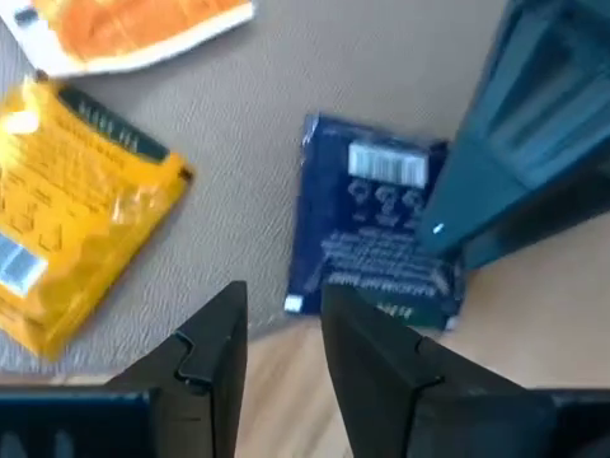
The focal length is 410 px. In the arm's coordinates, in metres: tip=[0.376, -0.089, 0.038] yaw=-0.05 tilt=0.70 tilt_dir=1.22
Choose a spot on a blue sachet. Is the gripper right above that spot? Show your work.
Blue sachet: at (378, 222)
Spot straight below the gripper: (257, 320)
Gap right in the picture ≈ 0.042 m
Gap up in the picture ≈ 0.035 m
Picture right, in the arm's axes = (cos(yaw), sin(yaw)) = (cos(-0.05), sin(-0.05)) = (0.999, -0.050)
Picture up, in the arm's axes = (-sin(yaw), cos(yaw)) = (0.050, 0.999)
Move = gap right × picture right + gap up × picture up = 0.042 × (0.999, -0.050) + 0.035 × (0.050, 0.999) = (0.044, 0.033) m
New position = tip + move = (0.376, -0.089) + (0.044, 0.033) = (0.420, -0.056) m
Length of the move = √(0.044² + 0.033²) = 0.055 m
Lined up (within 0.02 m)? 0.055 ≥ 0.02, so no
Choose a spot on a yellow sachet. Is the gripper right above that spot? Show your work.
Yellow sachet: at (24, 216)
Spot straight below the gripper: (257, 320)
Gap right in the picture ≈ -0.079 m
Gap up in the picture ≈ 0.030 m
Picture right, in the arm's axes = (cos(yaw), sin(yaw)) = (cos(-0.05), sin(-0.05)) = (0.999, -0.050)
Picture up, in the arm's axes = (-sin(yaw), cos(yaw)) = (0.050, 0.999)
Move = gap right × picture right + gap up × picture up = -0.079 × (0.999, -0.050) + 0.030 × (0.050, 0.999) = (-0.077, 0.034) m
New position = tip + move = (0.376, -0.089) + (-0.077, 0.034) = (0.299, -0.055) m
Length of the move = √((-0.077)² + 0.034²) = 0.084 m
Lined up (within 0.02 m)? 0.084 ≥ 0.02, so no
